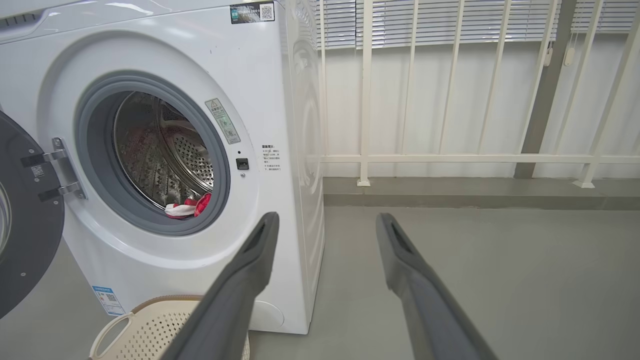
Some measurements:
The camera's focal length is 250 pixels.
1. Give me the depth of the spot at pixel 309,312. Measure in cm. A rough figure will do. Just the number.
65
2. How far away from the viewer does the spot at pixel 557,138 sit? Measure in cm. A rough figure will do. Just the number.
119
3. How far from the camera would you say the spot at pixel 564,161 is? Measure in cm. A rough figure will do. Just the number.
121
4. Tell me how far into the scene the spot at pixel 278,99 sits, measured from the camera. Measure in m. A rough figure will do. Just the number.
0.40
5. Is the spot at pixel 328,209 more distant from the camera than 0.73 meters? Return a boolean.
True
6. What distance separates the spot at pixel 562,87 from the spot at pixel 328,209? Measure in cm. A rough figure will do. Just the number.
138
